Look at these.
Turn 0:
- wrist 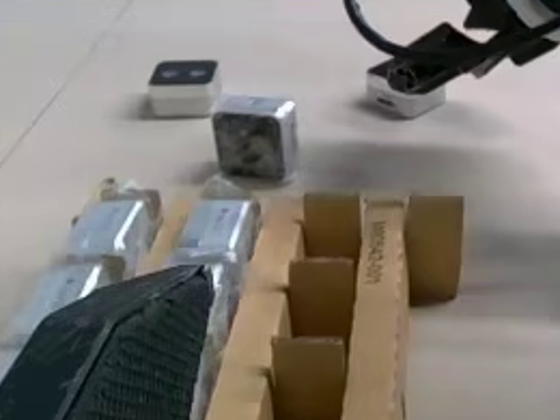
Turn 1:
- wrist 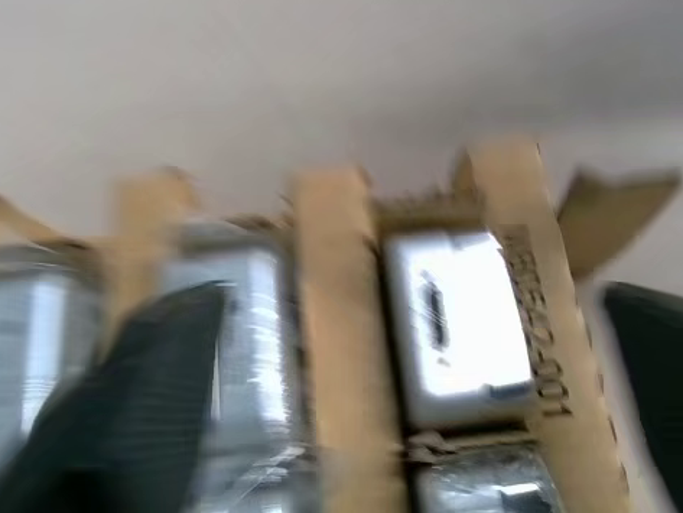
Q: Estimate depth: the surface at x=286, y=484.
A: 11.0 cm
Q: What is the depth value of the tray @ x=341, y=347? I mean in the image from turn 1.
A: 12.4 cm
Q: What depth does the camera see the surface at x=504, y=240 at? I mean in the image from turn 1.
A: 12.9 cm
